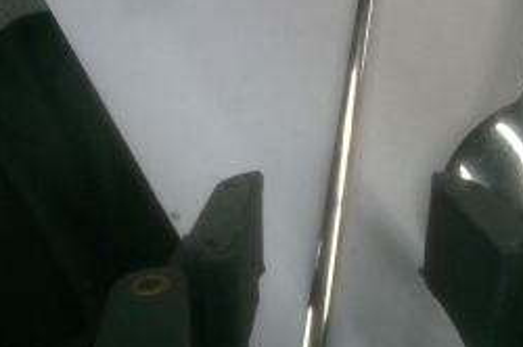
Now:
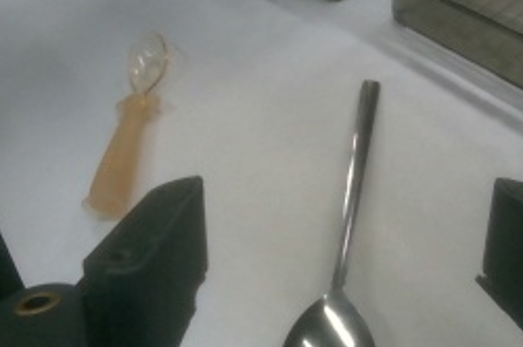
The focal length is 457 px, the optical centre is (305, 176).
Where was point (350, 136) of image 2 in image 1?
out of view
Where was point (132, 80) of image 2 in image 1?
out of view
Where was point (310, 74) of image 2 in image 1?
out of view
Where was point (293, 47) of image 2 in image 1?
out of view
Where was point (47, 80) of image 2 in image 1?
out of view
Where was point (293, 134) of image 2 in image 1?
out of view
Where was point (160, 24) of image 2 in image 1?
out of view
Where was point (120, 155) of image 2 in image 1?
out of view
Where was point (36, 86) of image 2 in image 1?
out of view
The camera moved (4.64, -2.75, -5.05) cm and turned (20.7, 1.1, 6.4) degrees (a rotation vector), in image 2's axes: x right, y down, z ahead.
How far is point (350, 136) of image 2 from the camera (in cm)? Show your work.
In image 1: out of view, so can't triangulate
Depth by eye ≈ 23.6 cm
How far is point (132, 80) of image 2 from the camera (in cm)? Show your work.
In image 1: out of view, so can't triangulate
Depth by eye ≈ 28.2 cm
